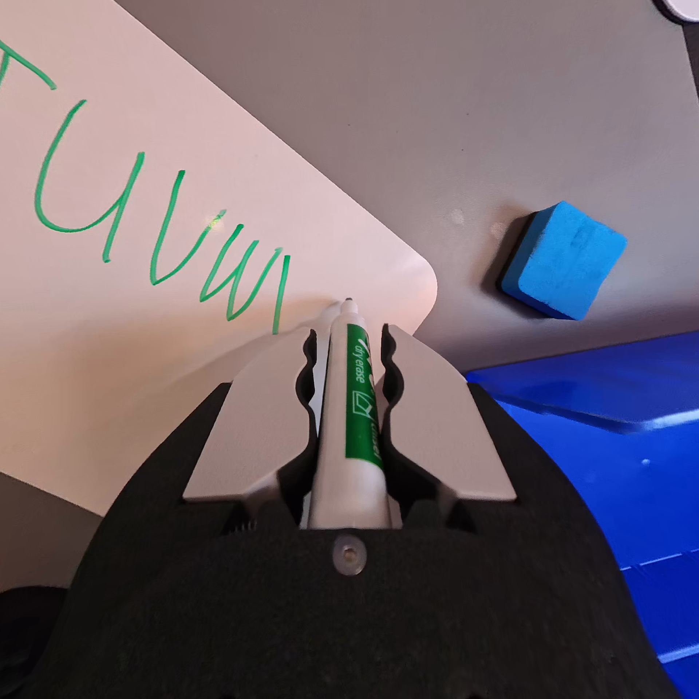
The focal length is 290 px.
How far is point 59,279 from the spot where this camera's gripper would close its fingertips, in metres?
0.147

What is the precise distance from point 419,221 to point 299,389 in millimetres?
123

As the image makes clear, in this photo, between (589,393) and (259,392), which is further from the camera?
(589,393)

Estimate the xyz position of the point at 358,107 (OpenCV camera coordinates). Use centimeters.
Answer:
(0.4, -12.3, 14.9)

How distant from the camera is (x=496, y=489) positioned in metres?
0.064

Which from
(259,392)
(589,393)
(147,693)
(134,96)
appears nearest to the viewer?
(147,693)

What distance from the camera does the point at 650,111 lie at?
16.8 centimetres

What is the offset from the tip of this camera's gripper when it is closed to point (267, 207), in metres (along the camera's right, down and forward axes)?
(-0.042, -0.066, 0.008)

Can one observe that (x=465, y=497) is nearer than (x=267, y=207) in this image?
Yes

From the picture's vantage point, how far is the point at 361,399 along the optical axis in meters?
0.085

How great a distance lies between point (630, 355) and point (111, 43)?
30.1 cm

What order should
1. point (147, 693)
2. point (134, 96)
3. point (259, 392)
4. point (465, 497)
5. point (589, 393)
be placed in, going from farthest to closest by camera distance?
point (134, 96)
point (589, 393)
point (259, 392)
point (465, 497)
point (147, 693)

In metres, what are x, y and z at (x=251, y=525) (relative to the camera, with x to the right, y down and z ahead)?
(-0.022, 0.040, 0.066)

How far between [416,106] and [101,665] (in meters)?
0.214

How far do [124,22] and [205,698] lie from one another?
0.226 m

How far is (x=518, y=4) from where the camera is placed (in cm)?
14.9

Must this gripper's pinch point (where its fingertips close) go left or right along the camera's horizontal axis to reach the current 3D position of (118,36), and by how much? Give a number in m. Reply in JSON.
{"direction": "left", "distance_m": 0.103}

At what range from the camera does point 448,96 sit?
0.153 metres

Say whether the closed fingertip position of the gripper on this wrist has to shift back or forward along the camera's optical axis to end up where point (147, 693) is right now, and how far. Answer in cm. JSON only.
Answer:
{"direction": "back", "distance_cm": 10.8}

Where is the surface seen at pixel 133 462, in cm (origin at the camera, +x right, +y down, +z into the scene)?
(-12.4, 6.5, 16.9)

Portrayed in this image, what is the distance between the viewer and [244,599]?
0.045m

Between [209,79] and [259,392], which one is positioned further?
[209,79]

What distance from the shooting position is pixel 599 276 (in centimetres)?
16.2

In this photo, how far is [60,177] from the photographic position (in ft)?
0.453

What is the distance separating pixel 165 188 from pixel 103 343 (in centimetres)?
8.6

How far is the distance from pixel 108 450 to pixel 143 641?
16.6cm

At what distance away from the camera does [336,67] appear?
0.474 ft
